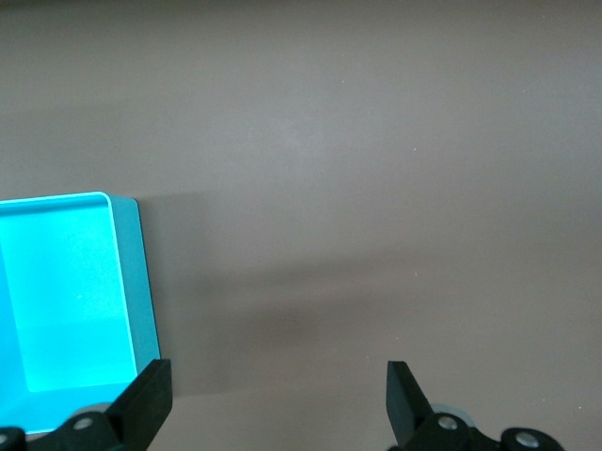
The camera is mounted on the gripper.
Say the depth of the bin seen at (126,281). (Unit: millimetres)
Close to 459 millimetres.
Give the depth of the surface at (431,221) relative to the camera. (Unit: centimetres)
About 54.8 centimetres.
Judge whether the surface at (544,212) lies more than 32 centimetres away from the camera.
Yes
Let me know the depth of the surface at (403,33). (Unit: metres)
Approximately 0.512 metres.
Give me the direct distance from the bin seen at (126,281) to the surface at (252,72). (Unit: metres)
Close to 0.331 metres.
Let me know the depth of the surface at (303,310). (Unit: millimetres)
The surface at (303,310) sits about 562 millimetres away.
